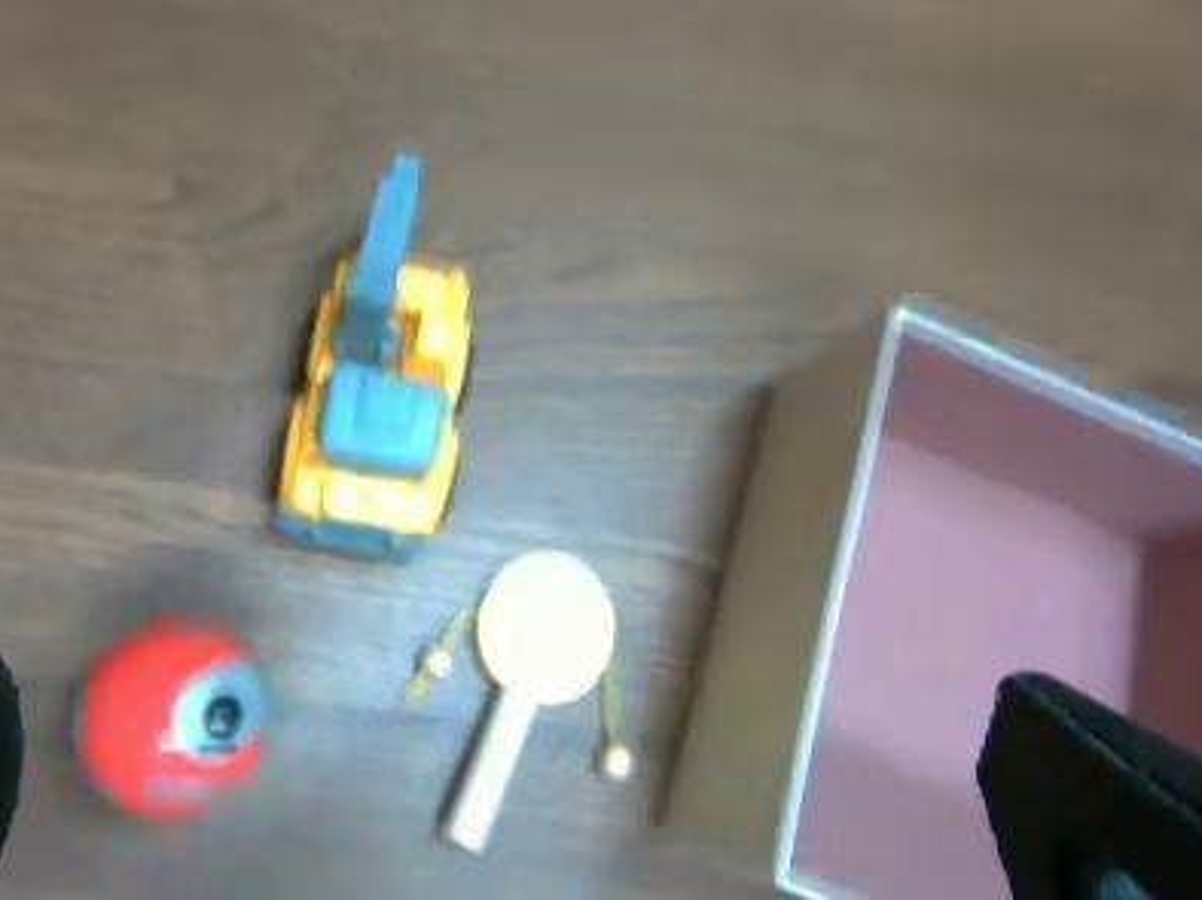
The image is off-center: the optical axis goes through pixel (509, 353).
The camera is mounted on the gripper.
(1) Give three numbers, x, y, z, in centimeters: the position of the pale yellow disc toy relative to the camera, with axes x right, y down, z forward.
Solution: (1.4, 9.8, 36.6)
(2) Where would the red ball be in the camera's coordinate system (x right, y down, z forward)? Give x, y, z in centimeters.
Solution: (-9.6, 9.7, 28.6)
